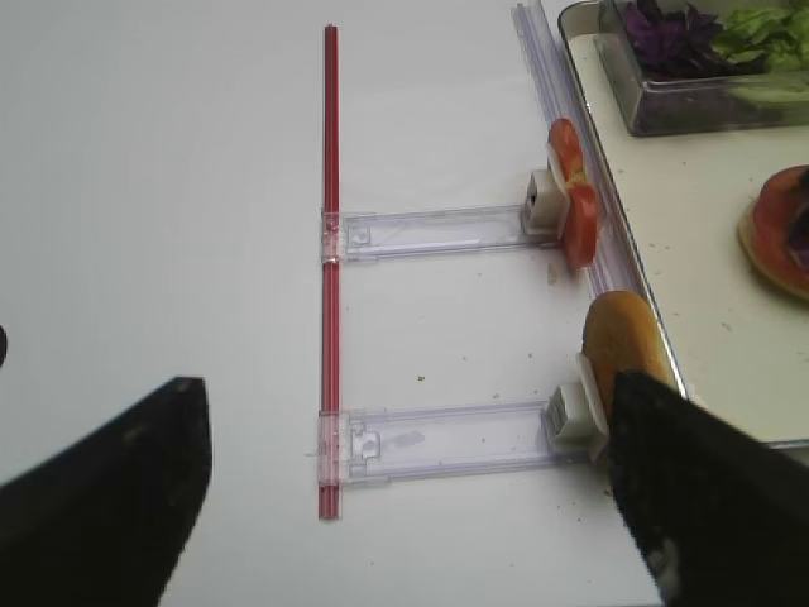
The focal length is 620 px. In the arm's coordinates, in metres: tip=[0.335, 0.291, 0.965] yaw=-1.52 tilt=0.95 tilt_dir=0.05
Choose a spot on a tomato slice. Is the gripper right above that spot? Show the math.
Tomato slice: pixel (579, 234)
Spot straight below the gripper: (404, 575)
Offset right in the image ≈ 0.098 m
Offset up in the image ≈ 0.163 m
Image right, in the arm's axes = (cos(yaw), sin(yaw)) = (cos(-1.52), sin(-1.52)) = (0.051, -0.999)
Image up, in the arm's axes = (-sin(yaw), cos(yaw)) = (0.999, 0.051)
Move = offset right · image right + offset up · image up = 0.098 · (0.051, -0.999) + 0.163 · (0.999, 0.051) = (0.168, -0.090) m
Target = tip + move = (0.335, 0.291) + (0.168, -0.090) = (0.503, 0.201) m
Distance to move = √(0.168² + (-0.090)²) = 0.191 m
Lined up (within 0.02 m)? 0.191 ≥ 0.02, so no
